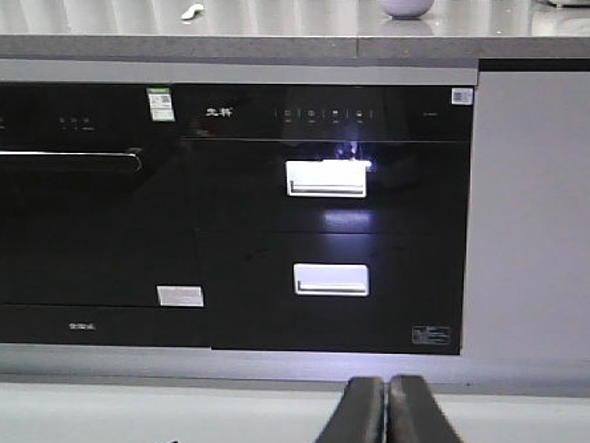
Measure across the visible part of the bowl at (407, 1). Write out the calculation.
True span ≈ 11.3 cm
Opposite edges: (379, 1), (433, 1)
Apparent span = 433 − 379 = 54 px
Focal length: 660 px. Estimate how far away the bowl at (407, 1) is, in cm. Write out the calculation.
Distance = focal length × true span ÷ apparent span = 660 × 11.3 ÷ 54 = 138.1 cm
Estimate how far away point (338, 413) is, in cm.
9.8
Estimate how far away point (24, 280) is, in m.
1.47
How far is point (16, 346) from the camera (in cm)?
157.5
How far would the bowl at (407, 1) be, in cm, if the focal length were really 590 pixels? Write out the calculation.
Distance = focal length × true span ÷ apparent span = 590 × 11.3 ÷ 54 = 123.5 cm
